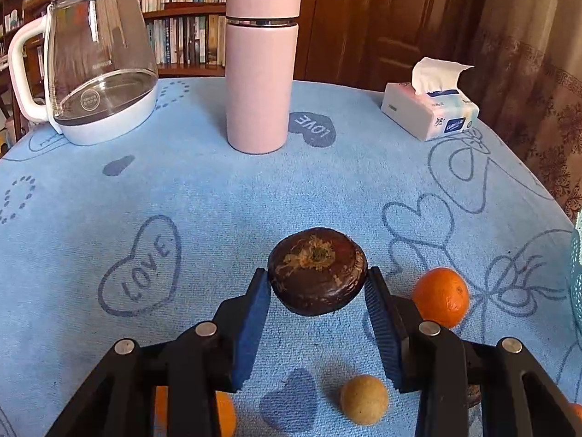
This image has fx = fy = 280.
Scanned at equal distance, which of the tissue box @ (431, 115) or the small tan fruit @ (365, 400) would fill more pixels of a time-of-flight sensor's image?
the tissue box
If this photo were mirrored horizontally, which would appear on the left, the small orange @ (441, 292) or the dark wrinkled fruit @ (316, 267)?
the small orange
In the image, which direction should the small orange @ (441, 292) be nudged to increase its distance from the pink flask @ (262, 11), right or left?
right
